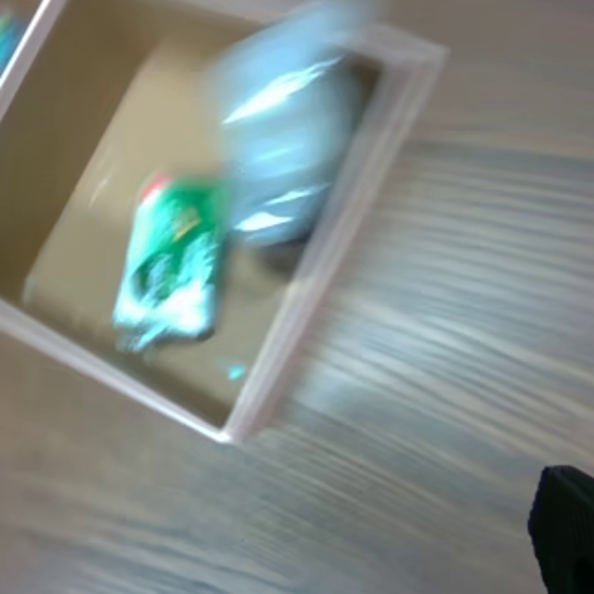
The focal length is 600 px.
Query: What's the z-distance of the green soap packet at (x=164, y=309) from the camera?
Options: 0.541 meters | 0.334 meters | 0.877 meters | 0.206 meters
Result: 0.334 meters
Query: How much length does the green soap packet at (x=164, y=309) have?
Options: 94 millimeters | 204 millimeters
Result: 94 millimeters
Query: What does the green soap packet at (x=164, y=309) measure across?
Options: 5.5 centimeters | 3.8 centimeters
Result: 5.5 centimeters
